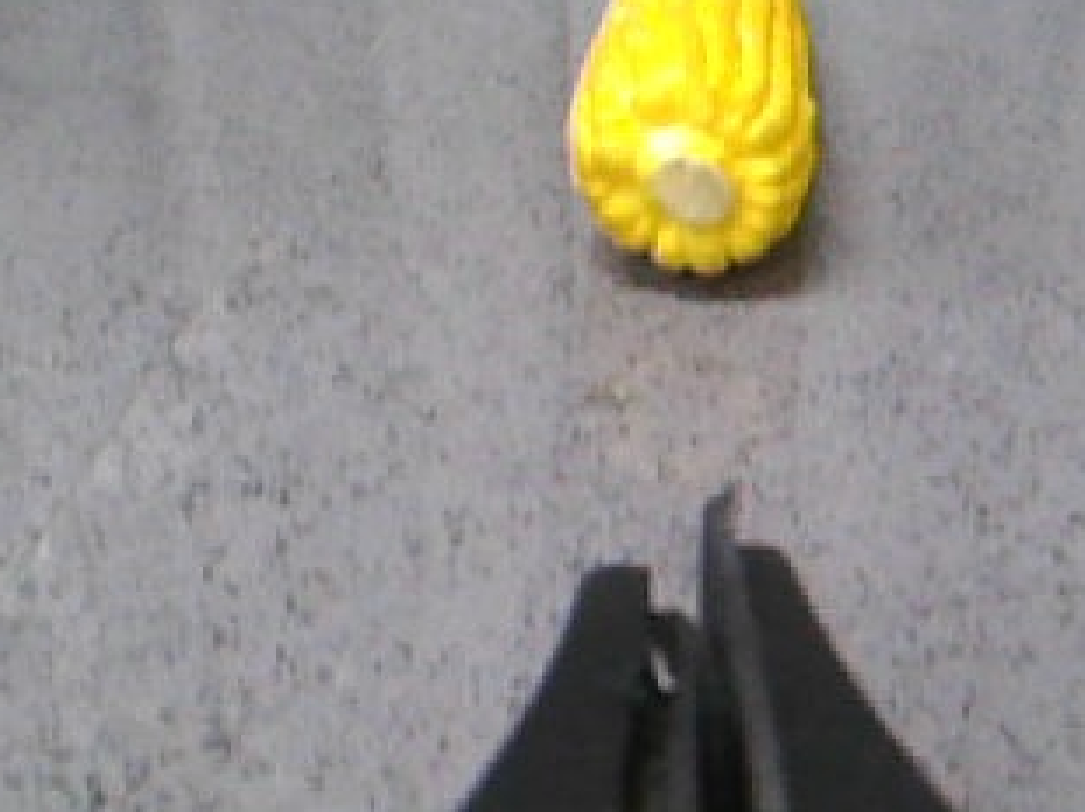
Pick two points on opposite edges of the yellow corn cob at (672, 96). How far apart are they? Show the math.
Physical size ≈ 4.9 cm
Edge pixels: (575, 96), (813, 96)
Size in pixels = 813 - 575 = 238 px
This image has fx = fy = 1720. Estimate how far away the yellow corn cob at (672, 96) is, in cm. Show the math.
Distance = focal length * physical size / size in pixels = 1720 * 4.9 / 238 = 35.4 cm
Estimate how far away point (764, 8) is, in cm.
38.4
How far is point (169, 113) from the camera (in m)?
0.44
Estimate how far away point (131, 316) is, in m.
0.34
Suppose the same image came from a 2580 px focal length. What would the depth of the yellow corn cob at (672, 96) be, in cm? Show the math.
Distance = focal length * physical size / size in pixels = 2580 * 4.9 / 238 = 53.1 cm
